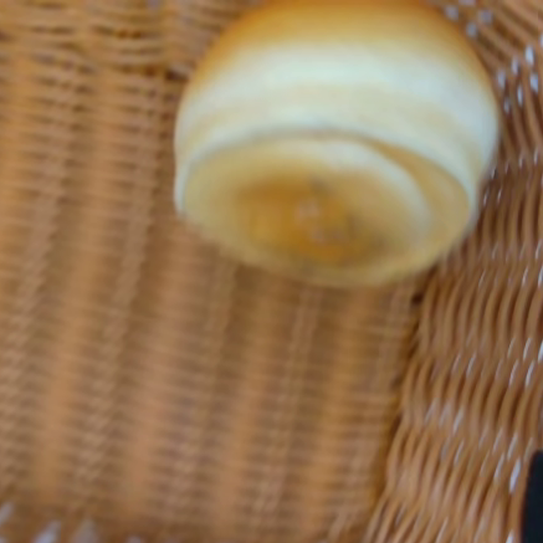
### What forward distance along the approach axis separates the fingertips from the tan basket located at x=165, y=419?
approx. 9.6 centimeters

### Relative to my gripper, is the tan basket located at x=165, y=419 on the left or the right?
left

